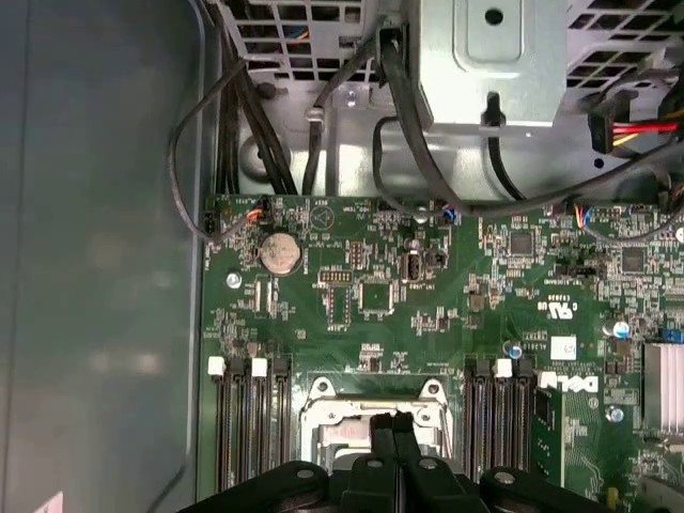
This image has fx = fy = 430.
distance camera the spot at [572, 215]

Somewhere near 20 cm.

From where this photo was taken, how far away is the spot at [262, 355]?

It's roughly 21 cm from the lens.

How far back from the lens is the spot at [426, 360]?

Around 21 cm.

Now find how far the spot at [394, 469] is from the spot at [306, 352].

I'd say 11 cm.

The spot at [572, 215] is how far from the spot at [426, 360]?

roughly 10 cm

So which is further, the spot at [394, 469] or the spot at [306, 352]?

I think the spot at [306, 352].

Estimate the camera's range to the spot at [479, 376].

It's roughly 20 cm from the lens.

